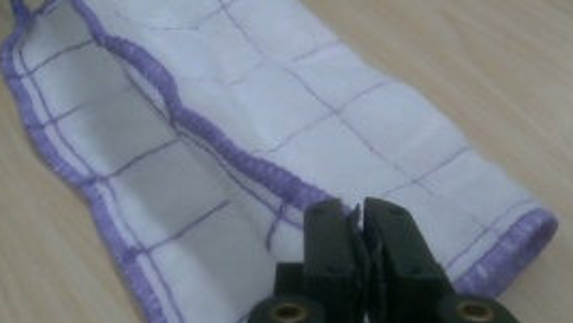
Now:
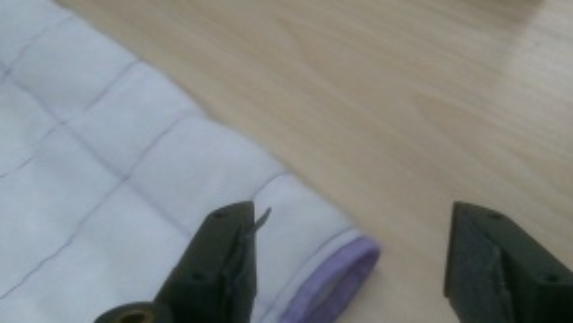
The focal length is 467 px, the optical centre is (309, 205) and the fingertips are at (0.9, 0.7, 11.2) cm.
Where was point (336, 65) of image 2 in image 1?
[499, 66]
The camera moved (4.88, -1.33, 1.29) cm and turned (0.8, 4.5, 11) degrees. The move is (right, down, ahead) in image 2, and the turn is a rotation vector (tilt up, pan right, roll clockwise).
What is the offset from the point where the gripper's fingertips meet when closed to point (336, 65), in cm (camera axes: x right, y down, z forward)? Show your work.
In image 1: (499, 66)
Lens distortion: small
Without the rotation = (499, 66) rotated by (-0.8, -4.5, -11) degrees = (429, 47)
Parallax in x = 429 - 336 = 93 px
Pixels from centre = 429 - 309 = 120 px
Depth = (focal length * move right - pixels from centre * move ahead) / parallax = (467 * 4.88 - 120 * 1.29) / 93 = (2278.96 - 154.8) / 93 = 2124.16 / 93 = 22.8 cm
Right of the camera = (x - centre x) * depth / focal length = (336 - 309) * 22.8 / 467 = 1.3 cm
Down from the camera = (y - centre y) * depth / focal length = (65 - 205) * 22.8 / 467 = -6.8 cm
From the fingertips = (right, down, depth) - fingertips = (1.3, -6.8, 22.8) - (0.9, 0.7, 11.2) = (0.4, -7.5, 11.6) cm
Is that point where the fingertips would close? no
